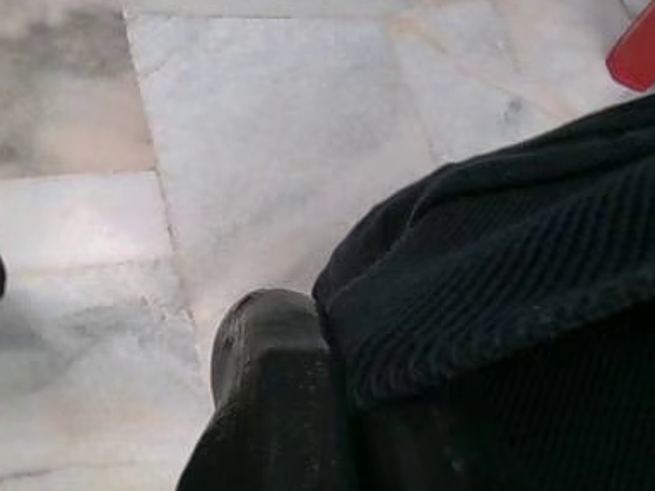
Depth-wise, which is further back, the point at 443,209 or the point at 43,235? Answer in JSON. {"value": "point at 43,235"}
Depth-wise, which is further back, the point at 361,363 or the point at 361,153? Answer in JSON. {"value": "point at 361,153"}
Depth-wise, which is further back, the point at 154,418 or the point at 9,106? Answer in JSON. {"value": "point at 9,106"}
Compute the norm of the vector from the point at 361,363 to the point at 9,106. [cm] No need to be exact. Answer in JSON. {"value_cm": 88}
